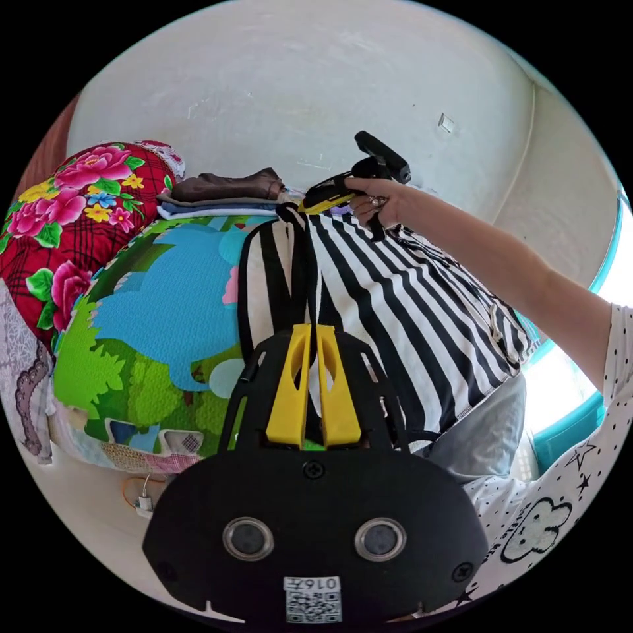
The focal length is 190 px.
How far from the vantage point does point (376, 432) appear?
0.061 m

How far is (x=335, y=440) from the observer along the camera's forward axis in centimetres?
6.0

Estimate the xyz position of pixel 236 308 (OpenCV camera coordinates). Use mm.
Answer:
(-152, -29, 322)

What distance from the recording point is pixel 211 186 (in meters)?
0.553

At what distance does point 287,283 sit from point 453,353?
0.404 meters

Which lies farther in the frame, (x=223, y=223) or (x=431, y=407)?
(x=223, y=223)

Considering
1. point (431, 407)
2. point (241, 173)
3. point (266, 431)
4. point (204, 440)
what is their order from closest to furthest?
point (266, 431), point (204, 440), point (431, 407), point (241, 173)

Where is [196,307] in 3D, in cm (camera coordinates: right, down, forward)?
(-22.6, -3.1, 30.0)

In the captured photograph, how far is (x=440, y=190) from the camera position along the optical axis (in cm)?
114.5

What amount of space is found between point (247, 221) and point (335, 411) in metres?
0.718

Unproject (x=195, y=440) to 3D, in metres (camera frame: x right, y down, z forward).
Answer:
(-0.169, 0.159, 0.191)

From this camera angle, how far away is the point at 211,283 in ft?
1.142

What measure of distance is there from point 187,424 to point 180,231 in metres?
0.598

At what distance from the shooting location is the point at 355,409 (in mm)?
70

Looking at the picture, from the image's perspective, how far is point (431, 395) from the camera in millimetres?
285

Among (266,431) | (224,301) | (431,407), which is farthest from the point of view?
(224,301)

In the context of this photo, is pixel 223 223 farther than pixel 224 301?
Yes

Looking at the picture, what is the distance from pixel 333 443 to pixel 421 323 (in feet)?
1.356

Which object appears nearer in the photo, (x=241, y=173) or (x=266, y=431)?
(x=266, y=431)

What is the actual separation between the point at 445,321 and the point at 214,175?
1245mm

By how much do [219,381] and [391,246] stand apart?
28.95 inches

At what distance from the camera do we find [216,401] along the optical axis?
216 mm

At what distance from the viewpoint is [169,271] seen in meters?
0.339
